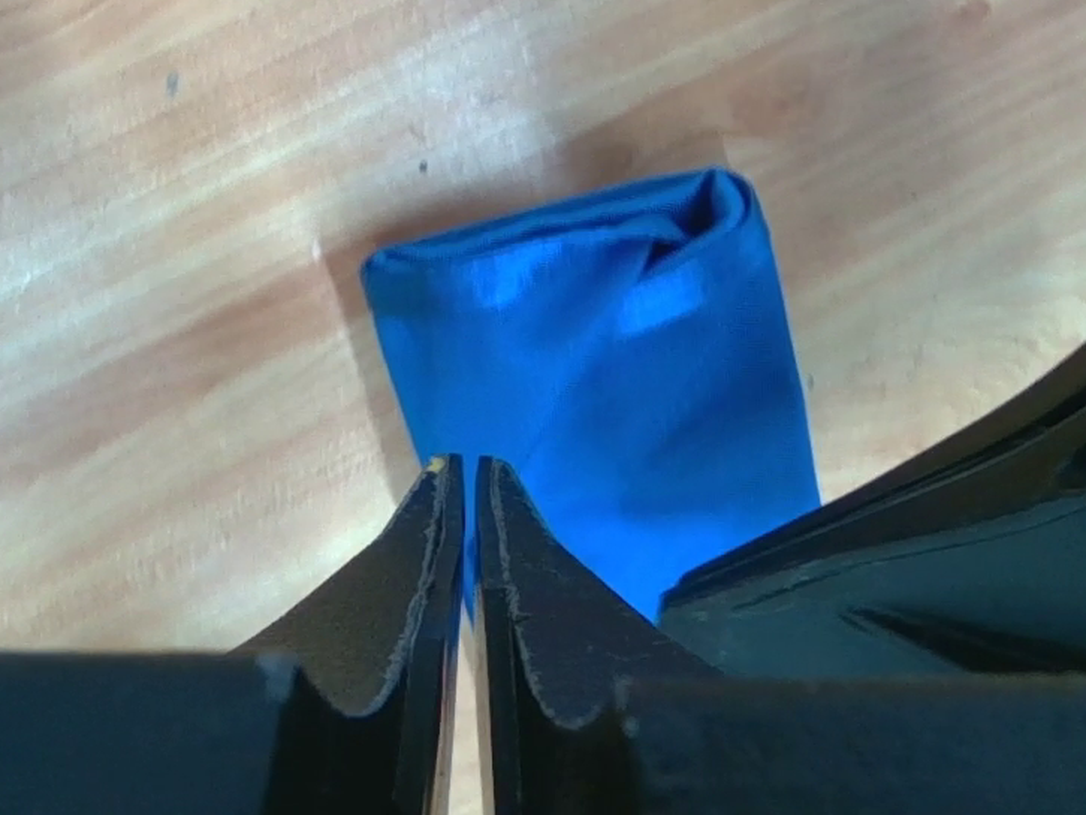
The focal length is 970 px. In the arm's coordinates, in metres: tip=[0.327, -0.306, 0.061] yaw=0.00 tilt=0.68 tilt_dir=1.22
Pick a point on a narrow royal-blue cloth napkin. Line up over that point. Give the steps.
Narrow royal-blue cloth napkin: at (576, 316)
Spot straight below the gripper: (422, 420)
Error right in the picture ≈ 0.026 m
Error up in the picture ≈ 0.020 m
Picture right, in the arm's axes = (cos(yaw), sin(yaw)) = (cos(0.00), sin(0.00)) = (1.000, 0.000)
Picture up, in the arm's axes = (-sin(yaw), cos(yaw)) = (0.000, 1.000)
Move = error right * picture right + error up * picture up = 0.026 * (1.000, 0.000) + 0.020 * (0.000, 1.000) = (0.026, 0.020) m
New position = tip + move = (0.327, -0.306) + (0.026, 0.020) = (0.353, -0.286) m
Length of the move = sqrt(0.026^2 + 0.020^2) = 0.033 m
Lined up already (within 0.02 m)? 0.033 >= 0.02, so no
